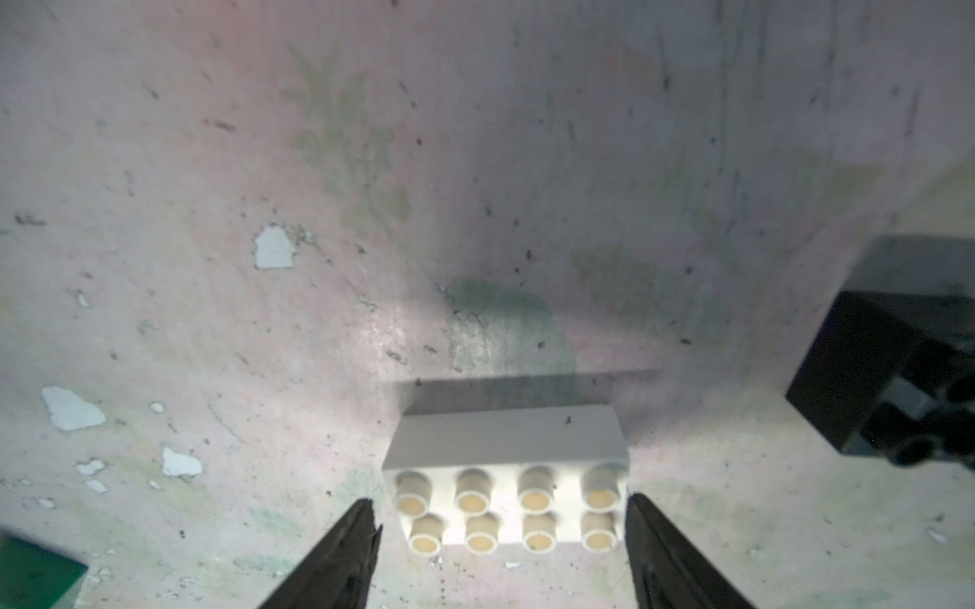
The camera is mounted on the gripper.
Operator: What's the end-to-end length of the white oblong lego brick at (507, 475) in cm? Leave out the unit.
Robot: 6.3
